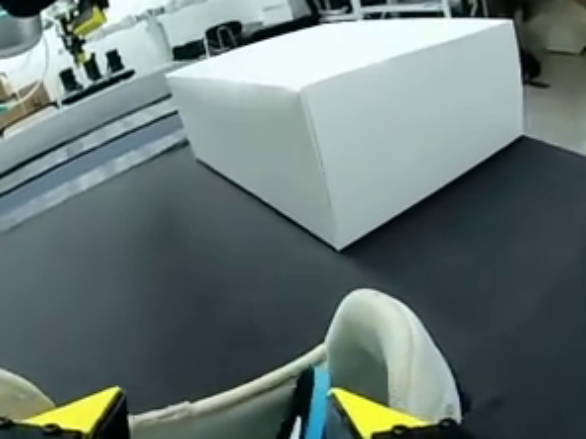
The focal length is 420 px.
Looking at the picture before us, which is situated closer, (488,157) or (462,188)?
(462,188)

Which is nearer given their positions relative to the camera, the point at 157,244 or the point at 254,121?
the point at 254,121

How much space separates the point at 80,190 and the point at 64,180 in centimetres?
32.4

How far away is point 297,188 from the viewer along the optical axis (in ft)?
1.174

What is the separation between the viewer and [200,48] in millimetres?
3445

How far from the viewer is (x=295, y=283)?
326mm

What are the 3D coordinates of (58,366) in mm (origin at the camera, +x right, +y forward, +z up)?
(-194, 293, -124)

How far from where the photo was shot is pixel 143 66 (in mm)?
3862

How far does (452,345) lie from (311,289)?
11.8 centimetres

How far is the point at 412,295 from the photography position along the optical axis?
11.25 inches

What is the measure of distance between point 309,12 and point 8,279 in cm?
360.8

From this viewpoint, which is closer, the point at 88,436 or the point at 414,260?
the point at 88,436

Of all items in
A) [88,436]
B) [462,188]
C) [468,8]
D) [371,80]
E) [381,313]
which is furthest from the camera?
[468,8]

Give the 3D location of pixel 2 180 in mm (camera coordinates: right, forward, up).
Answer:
(-852, 1016, 128)

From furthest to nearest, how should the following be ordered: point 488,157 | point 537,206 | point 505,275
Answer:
1. point 488,157
2. point 537,206
3. point 505,275

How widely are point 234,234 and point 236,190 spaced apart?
0.098 m

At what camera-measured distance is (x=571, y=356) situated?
0.669 ft

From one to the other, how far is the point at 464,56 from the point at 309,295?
259 millimetres

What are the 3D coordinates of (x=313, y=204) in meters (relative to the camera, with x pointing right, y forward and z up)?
(0.017, 0.347, 0.012)

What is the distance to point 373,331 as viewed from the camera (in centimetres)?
12.1

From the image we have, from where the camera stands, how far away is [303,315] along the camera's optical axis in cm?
29.4

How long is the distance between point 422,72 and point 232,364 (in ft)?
0.896

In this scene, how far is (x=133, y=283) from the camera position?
37.9cm
